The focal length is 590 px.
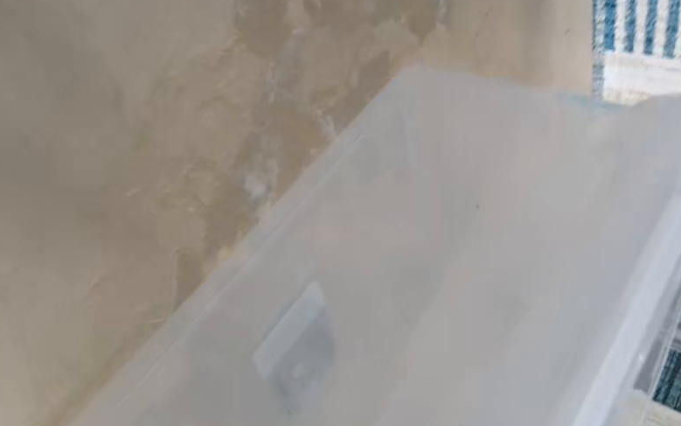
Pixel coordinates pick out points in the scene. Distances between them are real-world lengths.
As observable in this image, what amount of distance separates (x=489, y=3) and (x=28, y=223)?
0.197 m

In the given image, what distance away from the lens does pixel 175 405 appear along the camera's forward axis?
0.490ft

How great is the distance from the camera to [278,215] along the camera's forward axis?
0.590ft

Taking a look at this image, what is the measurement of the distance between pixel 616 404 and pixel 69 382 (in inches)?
4.90

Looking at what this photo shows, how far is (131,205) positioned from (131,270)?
1.6 cm

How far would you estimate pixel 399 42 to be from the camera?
20.8 cm

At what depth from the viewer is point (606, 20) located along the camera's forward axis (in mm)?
416

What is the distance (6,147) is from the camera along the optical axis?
0.116 m

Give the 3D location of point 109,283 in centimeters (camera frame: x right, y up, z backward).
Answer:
(-5.3, -1.6, -14.1)

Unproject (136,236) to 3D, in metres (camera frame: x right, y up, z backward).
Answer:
(-0.048, -0.006, -0.144)

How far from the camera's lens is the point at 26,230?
123 millimetres

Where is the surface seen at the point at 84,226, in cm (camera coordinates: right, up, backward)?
(-5.5, -0.3, -13.2)

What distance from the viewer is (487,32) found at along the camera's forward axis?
257 millimetres

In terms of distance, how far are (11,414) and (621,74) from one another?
1.465 feet

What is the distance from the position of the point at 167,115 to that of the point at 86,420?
7.2 cm

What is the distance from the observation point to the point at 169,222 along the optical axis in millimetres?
150

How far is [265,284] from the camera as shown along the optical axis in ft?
0.553

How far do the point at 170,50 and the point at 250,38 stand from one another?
0.97 inches
